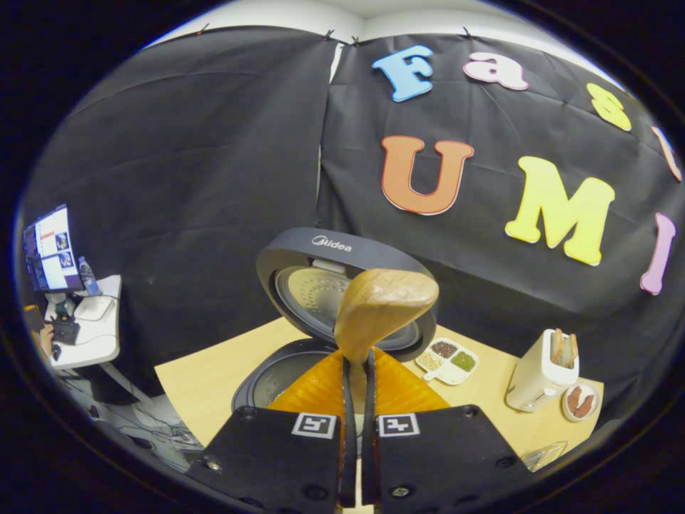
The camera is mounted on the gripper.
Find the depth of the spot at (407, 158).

68.9 centimeters

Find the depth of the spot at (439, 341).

58.6 centimeters

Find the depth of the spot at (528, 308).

54.7 centimeters

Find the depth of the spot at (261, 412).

6.1 centimeters

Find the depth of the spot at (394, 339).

26.6 centimeters

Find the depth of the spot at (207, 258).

105.9 centimeters

